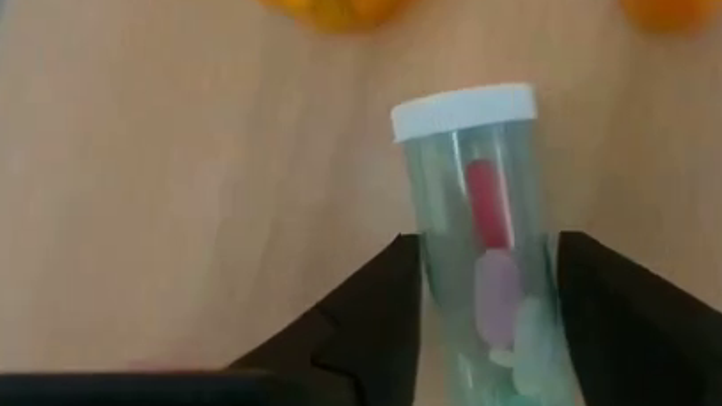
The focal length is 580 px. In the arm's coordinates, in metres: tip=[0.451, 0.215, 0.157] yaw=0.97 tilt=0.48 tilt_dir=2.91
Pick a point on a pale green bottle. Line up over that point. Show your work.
Pale green bottle: pixel (483, 261)
Spot straight below the gripper: (488, 260)
Gap right in the image ≈ 0.001 m
Gap up in the image ≈ 0.001 m
Image right, in the arm's axes = (cos(yaw), sin(yaw)) = (cos(0.97), sin(0.97)) = (0.565, 0.825)
Image up, in the arm's axes = (-sin(yaw), cos(yaw)) = (-0.825, 0.565)
Move = gap right × image right + gap up × image up = 0.001 × (0.565, 0.825) + 0.001 × (-0.825, 0.565) = (0.000, 0.001) m
Target = tip + move = (0.451, 0.215) + (0.000, 0.001) = (0.451, 0.216) m
Distance to move = √(0.000² + 0.001²) = 0.001 m
Lined up before moving (within 0.02 m)? 0.001 < 0.02, so yes
